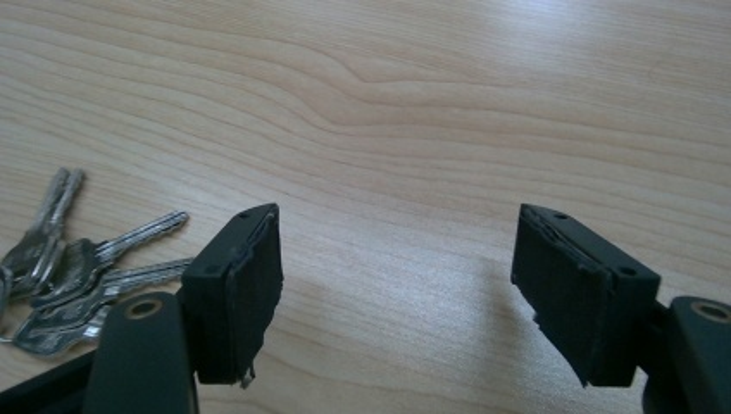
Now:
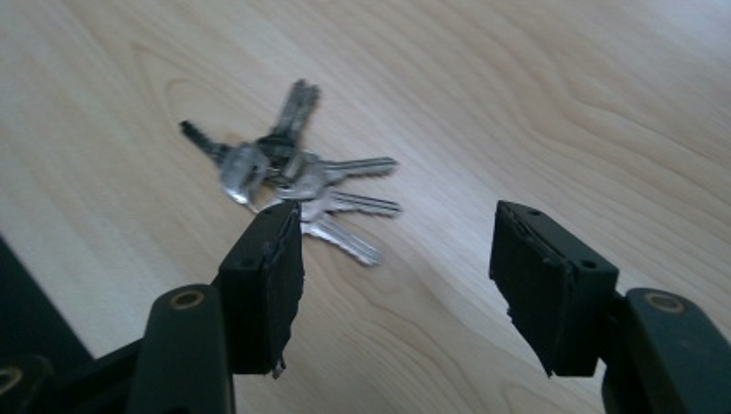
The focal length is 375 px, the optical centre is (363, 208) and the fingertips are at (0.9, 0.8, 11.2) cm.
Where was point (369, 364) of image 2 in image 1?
out of view
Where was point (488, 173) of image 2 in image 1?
[297, 184]
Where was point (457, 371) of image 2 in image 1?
out of view
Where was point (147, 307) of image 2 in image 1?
out of view
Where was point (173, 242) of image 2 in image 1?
out of view
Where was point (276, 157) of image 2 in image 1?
[26, 262]
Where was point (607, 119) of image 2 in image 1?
[403, 88]
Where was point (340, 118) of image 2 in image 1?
[114, 192]
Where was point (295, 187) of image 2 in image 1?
[59, 287]
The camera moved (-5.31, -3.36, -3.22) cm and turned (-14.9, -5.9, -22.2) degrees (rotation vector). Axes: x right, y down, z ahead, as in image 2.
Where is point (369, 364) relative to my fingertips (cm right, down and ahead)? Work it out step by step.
Match in image 1: out of view, so can't triangulate
Depth ≈ 14.4 cm
Right of the camera = (x − centre x) × depth ÷ focal length = (369 − 363) × 14.4 ÷ 375 = 0.2 cm
Down from the camera = (y − centre y) × depth ÷ focal length = (364 − 208) × 14.4 ÷ 375 = 6.0 cm
Offset = (right, down, depth) − fingertips = (0.2, 6.0, 14.4) − (0.9, 0.8, 11.2) = (-0.7, 5.2, 3.2) cm
Would closing now pinch that exact spot? no
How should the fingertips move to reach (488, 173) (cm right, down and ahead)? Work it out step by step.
Match in image 1: (297, 184)
Lens distortion: small
With the camera's turn undone = (297, 184) rotated by (14.9, 5.9, 22.2) degrees = (367, 68)
Shift in x = 367 − 488 = -121 px
Pixels from centre = 367 − 363 = 4 px
Depth = (focal length × move right − pixels from centre × move ahead) ÷ shift = (375 × (-5.31) − 4 × (-3.22)) ÷ (-121) = (-1991.25 − (-12.88)) ÷ (-121) = -1978.37 ÷ (-121) = 16.4 cm
Right of the camera = (x − centre x) × depth ÷ focal length = (488 − 363) × 16.4 ÷ 375 = 5.5 cm
Down from the camera = (y − centre y) × depth ÷ focal length = (173 − 208) × 16.4 ÷ 375 = -1.5 cm
Offset = (right, down, depth) − fingertips = (5.5, -1.5, 16.4) − (0.9, 0.8, 11.2) = (4.6, -2.3, 5.2) cm
Would closing now pinch that exact spot? no
